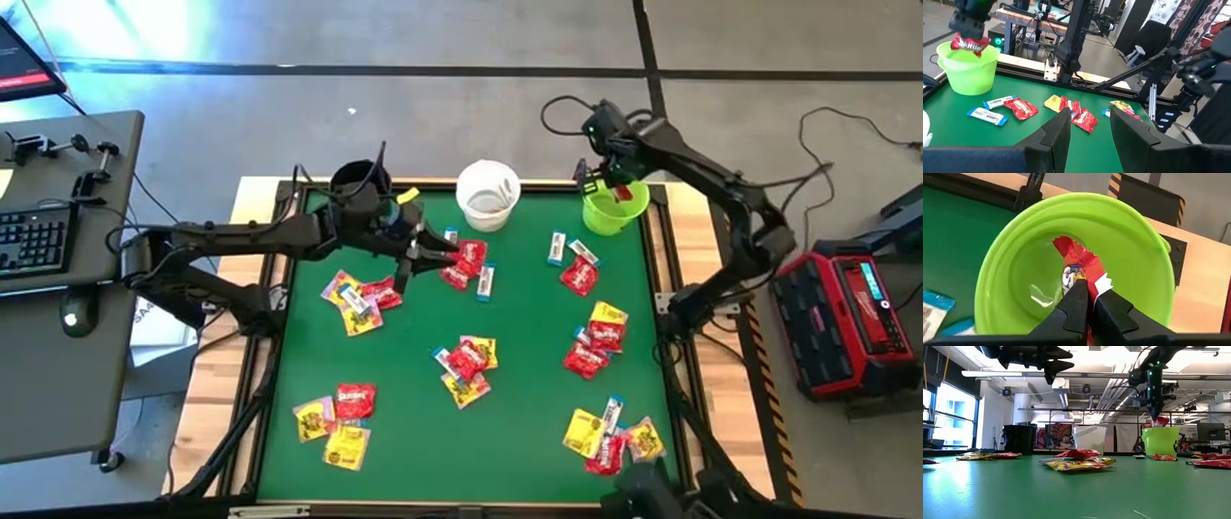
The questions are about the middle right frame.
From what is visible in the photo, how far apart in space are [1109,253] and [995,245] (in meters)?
0.107

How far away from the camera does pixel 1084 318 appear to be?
67mm

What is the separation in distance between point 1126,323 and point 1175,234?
286mm

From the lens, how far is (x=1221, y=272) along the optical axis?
348mm

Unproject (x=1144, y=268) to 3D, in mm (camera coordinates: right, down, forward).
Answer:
(58, 7, 192)

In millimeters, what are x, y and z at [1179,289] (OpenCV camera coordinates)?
(147, 43, 323)

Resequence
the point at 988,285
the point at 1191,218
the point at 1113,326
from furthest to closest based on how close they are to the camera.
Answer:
the point at 1191,218 → the point at 988,285 → the point at 1113,326

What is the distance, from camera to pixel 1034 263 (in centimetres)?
23.9

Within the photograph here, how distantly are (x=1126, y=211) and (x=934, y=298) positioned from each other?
0.209 meters

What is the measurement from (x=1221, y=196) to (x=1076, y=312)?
1.773 m

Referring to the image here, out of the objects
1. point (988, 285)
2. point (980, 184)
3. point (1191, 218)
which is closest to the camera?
point (988, 285)

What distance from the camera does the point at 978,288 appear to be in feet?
0.451

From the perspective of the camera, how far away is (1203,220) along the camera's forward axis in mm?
1444

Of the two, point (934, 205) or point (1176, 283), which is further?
point (1176, 283)

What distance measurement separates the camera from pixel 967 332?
23.3cm

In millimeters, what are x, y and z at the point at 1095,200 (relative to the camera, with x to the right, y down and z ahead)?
(13, -42, 156)

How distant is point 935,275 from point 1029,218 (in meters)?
0.150

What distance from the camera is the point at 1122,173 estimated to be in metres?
1.272

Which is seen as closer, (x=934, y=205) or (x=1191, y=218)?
(x=934, y=205)

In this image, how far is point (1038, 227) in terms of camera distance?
0.191m

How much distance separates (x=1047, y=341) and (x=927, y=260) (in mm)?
245

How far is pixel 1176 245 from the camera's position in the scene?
0.978ft

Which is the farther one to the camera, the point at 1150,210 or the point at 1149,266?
the point at 1150,210
